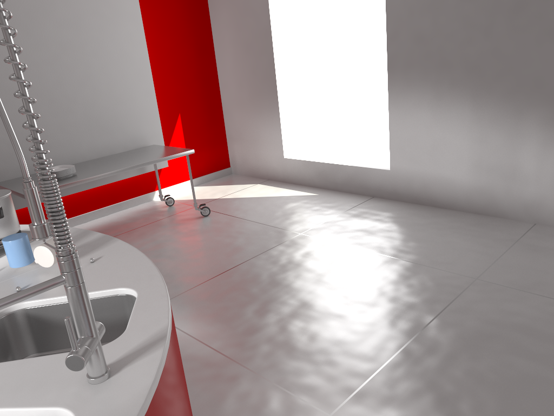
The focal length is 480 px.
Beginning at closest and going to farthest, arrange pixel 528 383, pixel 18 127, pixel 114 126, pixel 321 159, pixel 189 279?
pixel 528 383
pixel 189 279
pixel 18 127
pixel 114 126
pixel 321 159

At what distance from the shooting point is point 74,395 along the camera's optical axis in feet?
3.31

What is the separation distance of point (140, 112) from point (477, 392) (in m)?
4.04

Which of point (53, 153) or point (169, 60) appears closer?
point (53, 153)

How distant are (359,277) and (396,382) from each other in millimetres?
1059

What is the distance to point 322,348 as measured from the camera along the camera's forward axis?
2.53 m

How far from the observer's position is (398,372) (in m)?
2.29

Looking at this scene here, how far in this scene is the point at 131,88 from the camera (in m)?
4.81

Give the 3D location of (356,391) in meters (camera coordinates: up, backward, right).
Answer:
(-0.84, -2.20, 0.36)

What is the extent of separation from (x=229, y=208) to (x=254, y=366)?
263 cm

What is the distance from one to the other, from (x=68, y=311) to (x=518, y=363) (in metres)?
1.99

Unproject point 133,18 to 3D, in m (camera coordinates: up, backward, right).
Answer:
(1.86, -4.71, -1.41)

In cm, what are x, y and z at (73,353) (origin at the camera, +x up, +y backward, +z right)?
(-29, -95, -40)

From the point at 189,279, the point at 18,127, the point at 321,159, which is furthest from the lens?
the point at 321,159

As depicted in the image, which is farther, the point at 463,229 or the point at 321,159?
the point at 321,159

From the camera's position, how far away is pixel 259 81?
17.9 ft

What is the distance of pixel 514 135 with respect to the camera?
3694 mm

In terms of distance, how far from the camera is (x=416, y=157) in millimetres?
4341

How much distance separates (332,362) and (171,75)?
4076mm

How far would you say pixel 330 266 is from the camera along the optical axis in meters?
3.43

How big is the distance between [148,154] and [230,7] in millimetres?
2067

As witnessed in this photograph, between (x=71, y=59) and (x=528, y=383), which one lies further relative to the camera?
(x=71, y=59)

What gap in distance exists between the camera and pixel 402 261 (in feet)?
11.1
